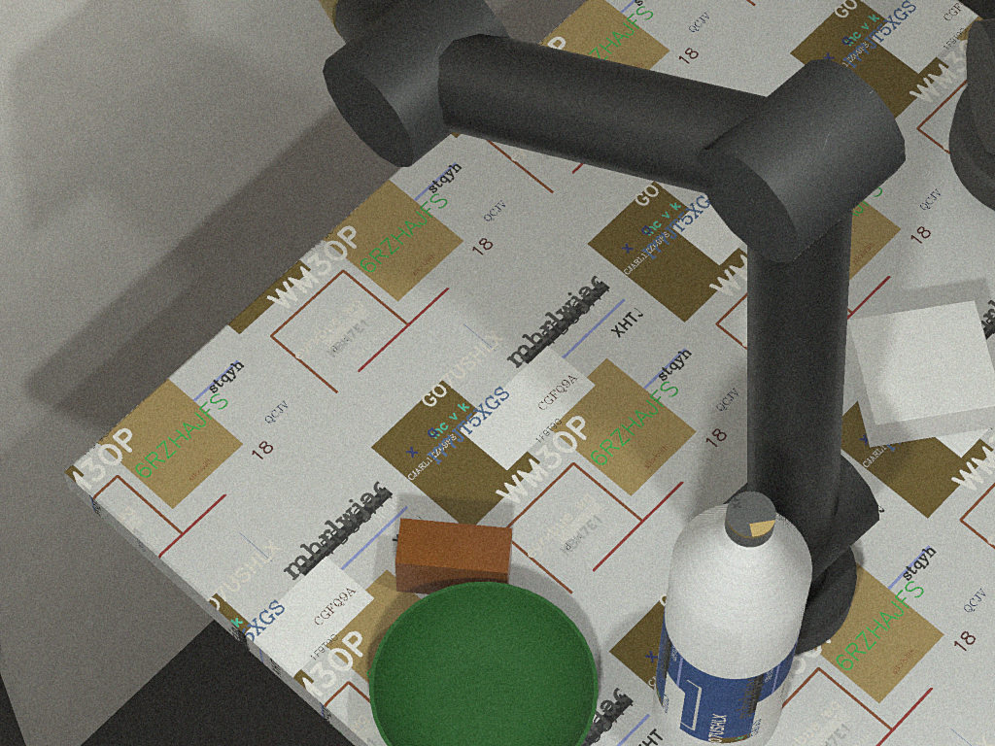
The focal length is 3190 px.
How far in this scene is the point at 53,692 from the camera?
118.61 inches

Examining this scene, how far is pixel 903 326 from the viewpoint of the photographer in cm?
228.6

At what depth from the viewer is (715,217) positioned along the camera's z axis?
237.0 centimetres

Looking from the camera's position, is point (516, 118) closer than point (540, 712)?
Yes

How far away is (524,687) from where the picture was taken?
2193 mm

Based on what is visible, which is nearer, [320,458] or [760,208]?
[760,208]

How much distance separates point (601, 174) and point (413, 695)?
17.42 inches

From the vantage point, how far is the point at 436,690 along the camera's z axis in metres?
2.19

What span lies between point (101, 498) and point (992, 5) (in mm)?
1628

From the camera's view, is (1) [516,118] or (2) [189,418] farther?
(2) [189,418]

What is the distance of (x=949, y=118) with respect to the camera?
7.910ft

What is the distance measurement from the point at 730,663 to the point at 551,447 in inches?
12.51

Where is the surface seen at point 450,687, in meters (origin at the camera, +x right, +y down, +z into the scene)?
(-0.032, 0.216, 2.193)

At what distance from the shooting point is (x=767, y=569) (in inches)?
76.47

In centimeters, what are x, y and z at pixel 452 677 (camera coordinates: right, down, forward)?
(-3.1, 21.0, 219.7)

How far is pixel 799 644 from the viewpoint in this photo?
219.1 centimetres

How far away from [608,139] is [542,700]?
0.53 meters
